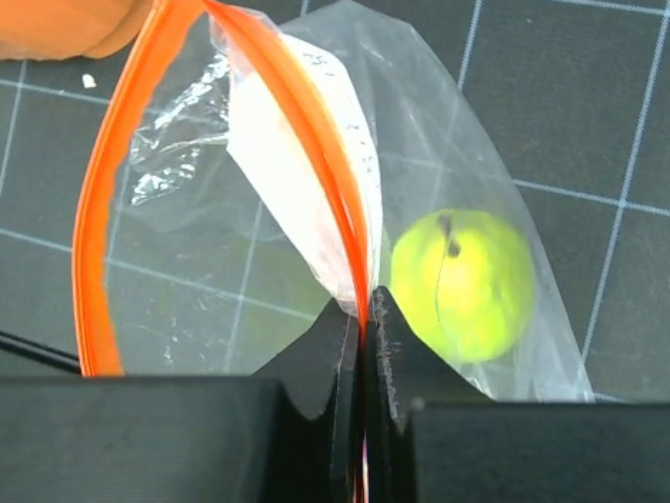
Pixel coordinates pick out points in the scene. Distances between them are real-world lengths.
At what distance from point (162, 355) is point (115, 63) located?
0.206 m

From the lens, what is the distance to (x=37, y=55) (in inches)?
14.29

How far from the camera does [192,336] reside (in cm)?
38.9

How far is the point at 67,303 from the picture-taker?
41.2cm

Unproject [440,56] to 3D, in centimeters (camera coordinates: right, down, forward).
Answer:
(6.4, -11.8, 33.0)

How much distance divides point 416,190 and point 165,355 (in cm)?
20.7

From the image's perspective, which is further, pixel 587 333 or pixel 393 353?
pixel 587 333

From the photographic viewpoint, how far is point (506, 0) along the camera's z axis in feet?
1.044

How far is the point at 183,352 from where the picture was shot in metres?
0.391

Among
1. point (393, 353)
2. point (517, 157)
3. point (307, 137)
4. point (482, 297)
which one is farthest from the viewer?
point (517, 157)

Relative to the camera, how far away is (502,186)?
0.321 meters

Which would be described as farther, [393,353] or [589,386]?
[589,386]

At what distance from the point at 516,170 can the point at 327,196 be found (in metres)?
0.230

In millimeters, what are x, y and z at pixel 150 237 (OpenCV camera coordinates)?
(-127, -10, 395)

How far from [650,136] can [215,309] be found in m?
0.289

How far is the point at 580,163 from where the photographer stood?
1.012ft

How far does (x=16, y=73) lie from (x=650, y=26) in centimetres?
43.1

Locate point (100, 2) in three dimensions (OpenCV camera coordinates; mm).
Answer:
(-142, -151, 342)

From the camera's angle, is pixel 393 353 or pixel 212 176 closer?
pixel 393 353

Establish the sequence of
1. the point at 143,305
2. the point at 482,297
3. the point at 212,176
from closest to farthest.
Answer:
the point at 482,297 → the point at 212,176 → the point at 143,305

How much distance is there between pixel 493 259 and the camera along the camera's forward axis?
304mm

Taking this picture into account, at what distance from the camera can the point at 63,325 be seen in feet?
1.357
